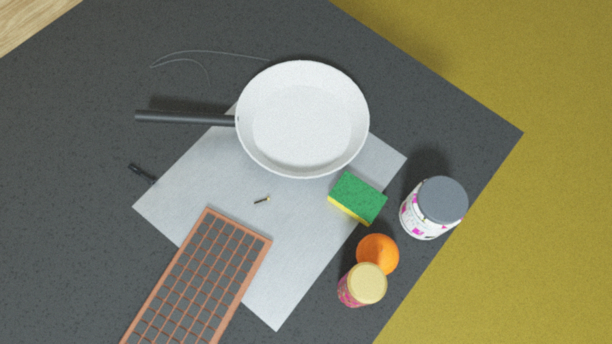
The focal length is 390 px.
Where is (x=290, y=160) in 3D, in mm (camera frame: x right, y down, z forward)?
(-28, -22, 714)

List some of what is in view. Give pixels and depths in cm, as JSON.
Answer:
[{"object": "keyboard", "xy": [201, 284], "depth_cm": 61.9}, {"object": "sponge", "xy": [356, 198], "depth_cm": 66.6}, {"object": "pan", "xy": [291, 119], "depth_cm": 74.5}]

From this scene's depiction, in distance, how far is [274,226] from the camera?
67.3cm

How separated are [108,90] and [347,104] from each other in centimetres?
46.3

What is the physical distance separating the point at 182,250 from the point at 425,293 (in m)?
1.061

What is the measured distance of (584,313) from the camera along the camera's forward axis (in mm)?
1418

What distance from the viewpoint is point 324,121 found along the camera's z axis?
2.446 ft

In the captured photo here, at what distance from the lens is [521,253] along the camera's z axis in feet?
4.892

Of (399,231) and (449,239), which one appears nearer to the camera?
(399,231)

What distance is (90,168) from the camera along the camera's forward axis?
70.1 cm

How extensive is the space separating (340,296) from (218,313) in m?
0.190

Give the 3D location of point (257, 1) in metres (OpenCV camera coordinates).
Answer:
(-0.105, -0.372, 0.853)

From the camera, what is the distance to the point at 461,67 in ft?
5.894

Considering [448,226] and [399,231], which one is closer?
[448,226]

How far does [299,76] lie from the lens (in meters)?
0.762

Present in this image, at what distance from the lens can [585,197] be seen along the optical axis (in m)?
1.582

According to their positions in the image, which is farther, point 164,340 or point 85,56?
point 85,56

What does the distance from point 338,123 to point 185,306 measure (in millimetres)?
412
